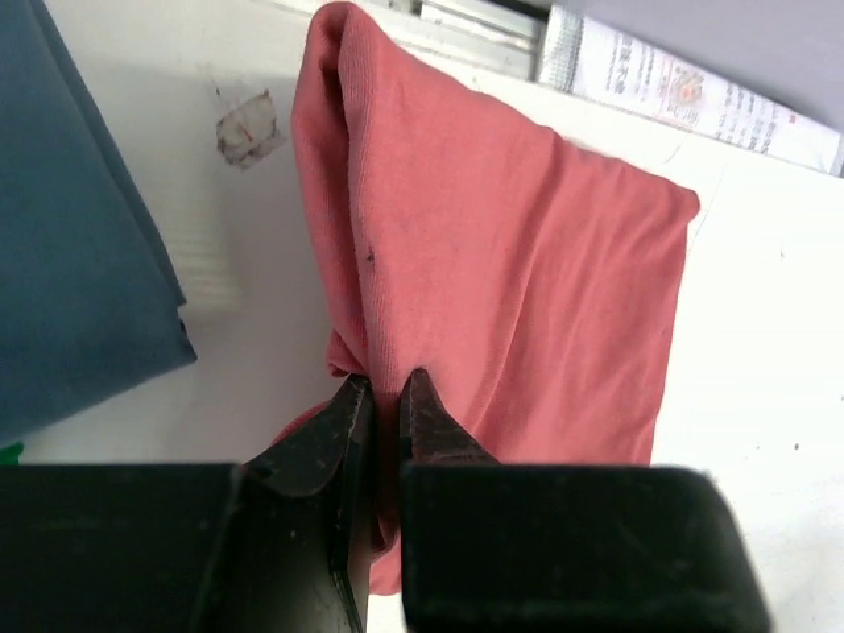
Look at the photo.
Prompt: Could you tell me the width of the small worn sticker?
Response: 2.8 centimetres

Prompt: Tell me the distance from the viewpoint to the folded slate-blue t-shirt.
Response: 14.4 centimetres

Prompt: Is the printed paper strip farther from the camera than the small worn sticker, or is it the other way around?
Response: the printed paper strip

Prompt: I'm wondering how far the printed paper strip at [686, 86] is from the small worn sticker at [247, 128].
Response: 27.8 centimetres

